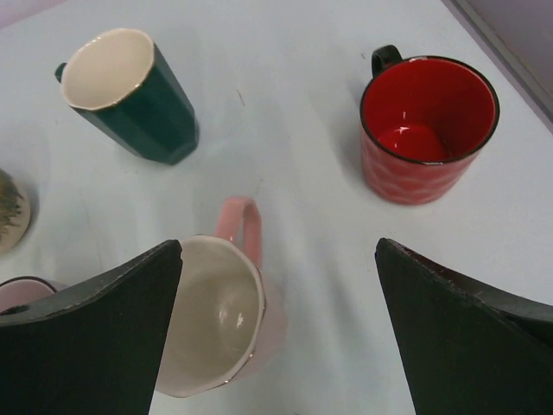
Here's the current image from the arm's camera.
Q1. Estimate the true distance between the point at (211,209) and the point at (20,388). Roughly is fine. Reply in plain English.
A1. It comes to 0.26 meters.

Q2. Is the point at (234,201) less than 0.3 meters away from where the picture was taken? Return a boolean.
A2. True

Q3. Of the point at (132,57) and the point at (20,388), which has the smaller depth? Reply in plain English.
A3. That's the point at (20,388).

Q4. Next: the point at (299,366) or the point at (177,143), which is closer to the camera? Reply in plain English.
A4. The nearer one is the point at (299,366).

